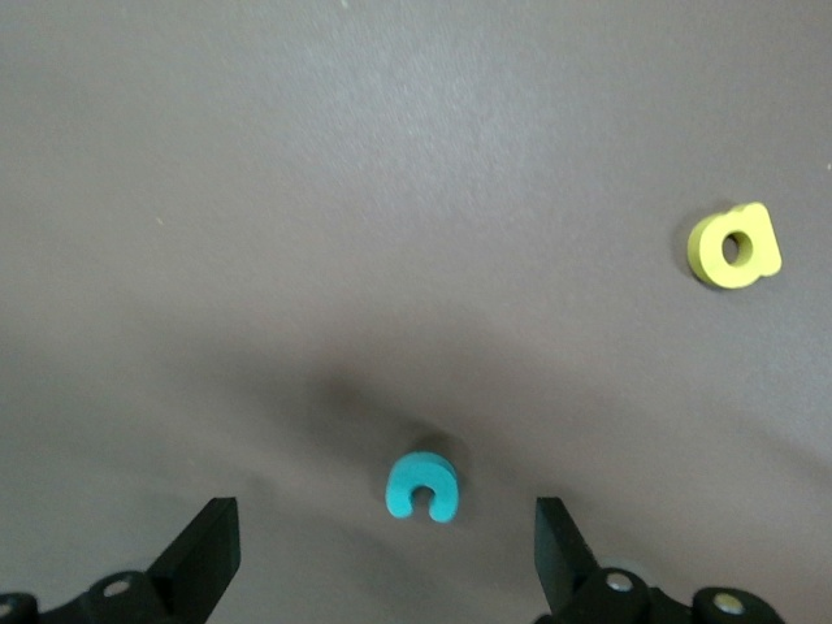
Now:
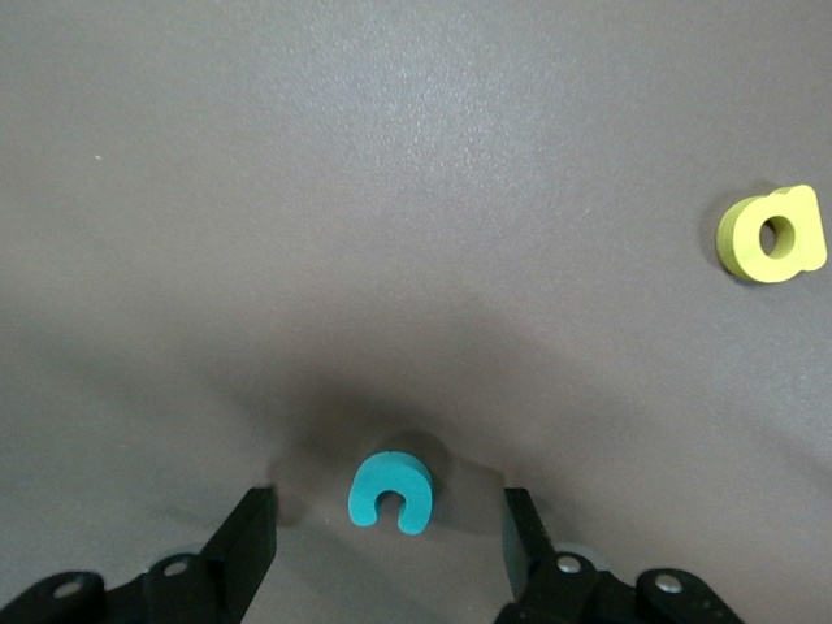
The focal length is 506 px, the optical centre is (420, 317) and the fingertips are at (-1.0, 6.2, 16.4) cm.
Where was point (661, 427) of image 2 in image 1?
[651, 416]
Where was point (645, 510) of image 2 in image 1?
[645, 492]
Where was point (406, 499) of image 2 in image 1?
[435, 493]
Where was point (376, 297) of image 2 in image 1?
[389, 317]
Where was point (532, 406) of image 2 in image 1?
[538, 406]
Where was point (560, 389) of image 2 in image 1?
[562, 390]
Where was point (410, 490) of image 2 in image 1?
[438, 485]
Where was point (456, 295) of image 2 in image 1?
[466, 315]
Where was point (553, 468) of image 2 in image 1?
[560, 459]
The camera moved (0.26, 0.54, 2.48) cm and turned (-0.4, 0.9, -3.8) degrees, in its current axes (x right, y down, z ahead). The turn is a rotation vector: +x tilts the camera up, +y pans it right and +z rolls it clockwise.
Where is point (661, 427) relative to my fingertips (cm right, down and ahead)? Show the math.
Same point in image 1: (651, 416)
Lens distortion: small
With the camera's turn undone = (651, 416) rotated by (0.4, -0.9, 3.8) degrees = (634, 426)
Parallax in x = 634 - 661 = -27 px
Pixels from centre = 634 - 420 = 214 px
Depth = (focal length * move right - pixels from centre * move ahead) / parallax = (506 * 0.26 - 214 * 2.48) / (-27) = (131.56 - 530.72) / (-27) = -399.16 / (-27) = 14.8 cm
Right of the camera = (x - centre x) * depth / focal length = (661 - 420) * 14.8 / 506 = 7.0 cm
Down from the camera = (y - centre y) * depth / focal length = (427 - 317) * 14.8 / 506 = 3.2 cm
From the fingertips = (right, down, depth) - fingertips = (7.0, 3.2, 14.8) - (-1.0, 6.2, 16.4) = (8.0, -3.0, -1.6) cm
Is that point where the fingertips would close? no
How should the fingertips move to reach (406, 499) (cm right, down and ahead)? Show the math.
Same point in image 1: (435, 493)
Lens distortion: small
With the camera's turn undone = (435, 493) rotated by (0.4, -0.9, 3.8) degrees = (415, 489)
Parallax in y = 489 - 499 = -10 px
Pixels from centre = 489 - 317 = 172 px
Depth = (focal length * move down - pixels from centre * move ahead) / parallax = (506 * 0.54 - 172 * 2.48) / (-10) = (273.24 - 426.56) / (-10) = -153.32 / (-10) = 15.3 cm
Right of the camera = (x - centre x) * depth / focal length = (406 - 420) * 15.3 / 506 = -0.4 cm
Down from the camera = (y - centre y) * depth / focal length = (499 - 317) * 15.3 / 506 = 5.5 cm
From the fingertips = (right, down, depth) - fingertips = (-0.4, 5.5, 15.3) - (-1.0, 6.2, 16.4) = (0.6, -0.7, -1.1) cm
Is that point where the fingertips would close? yes
